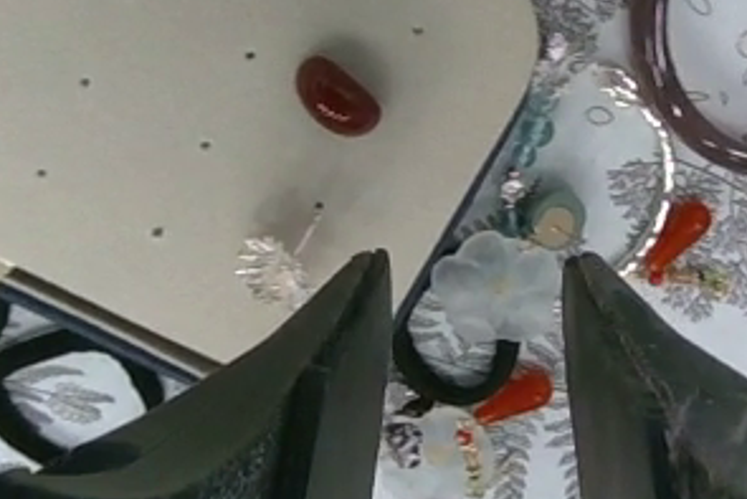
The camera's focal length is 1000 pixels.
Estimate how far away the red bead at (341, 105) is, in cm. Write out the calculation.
Real span ≈ 1.7 cm
Endpoints: (301, 65), (365, 130)
Span in the image = √((365 − 301)² + (130 − 65)²) = 91 px
Depth = focal length × real span / span in the image = 1000 × 1.7 / 91 = 18.7 cm
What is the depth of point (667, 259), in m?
0.24
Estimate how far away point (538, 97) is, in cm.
23.1
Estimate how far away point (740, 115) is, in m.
0.24
